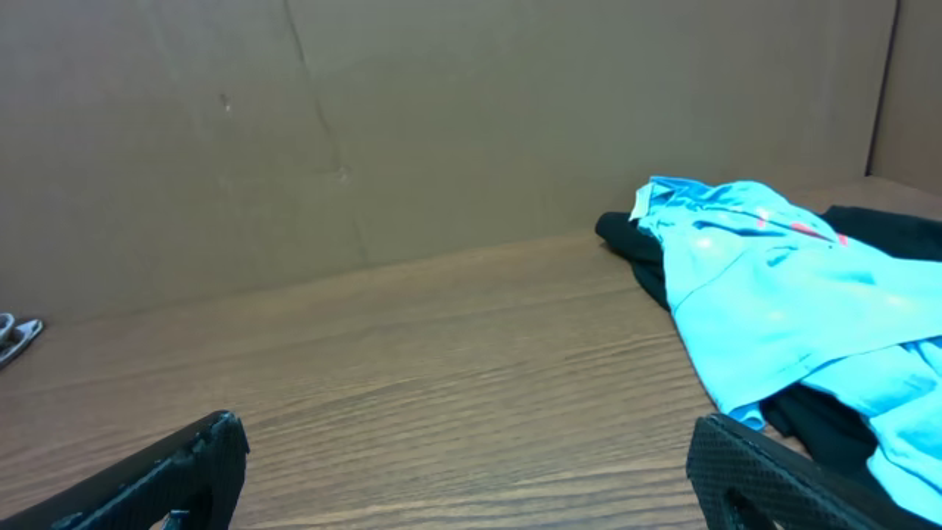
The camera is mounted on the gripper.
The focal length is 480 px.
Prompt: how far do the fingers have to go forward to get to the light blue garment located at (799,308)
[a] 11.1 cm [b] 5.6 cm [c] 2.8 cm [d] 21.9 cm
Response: d

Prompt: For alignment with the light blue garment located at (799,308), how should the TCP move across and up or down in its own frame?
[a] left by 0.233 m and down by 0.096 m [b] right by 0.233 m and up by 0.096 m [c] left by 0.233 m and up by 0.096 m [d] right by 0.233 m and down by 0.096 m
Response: d

